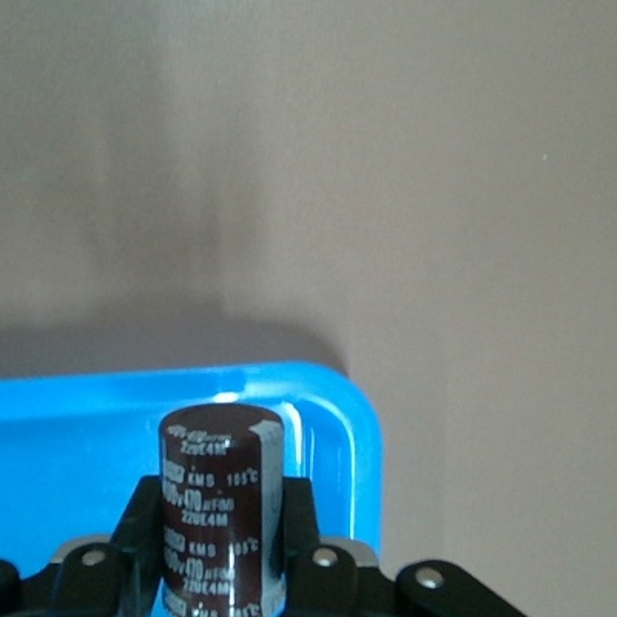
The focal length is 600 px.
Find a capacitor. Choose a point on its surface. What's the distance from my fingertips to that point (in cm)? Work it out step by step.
Where the fingertips would meet: pixel (223, 533), depth ≈ 16.4 cm
Capacitor: pixel (219, 448), depth ≈ 12.8 cm
Forward = object depth - fingertip depth = 12.8 - 16.4 = -3.6 cm
Right of the fingertips ≈ 0.2 cm
Down from the fingertips ≈ -3.2 cm
Total distance = sqrt(forward^2 + right^2 + down^2) = sqrt((-3.6)^2 + 0.2^2 + (-3.2)^2) = 4.8 cm
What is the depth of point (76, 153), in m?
0.217
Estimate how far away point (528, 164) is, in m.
0.251
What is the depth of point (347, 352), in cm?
25.1
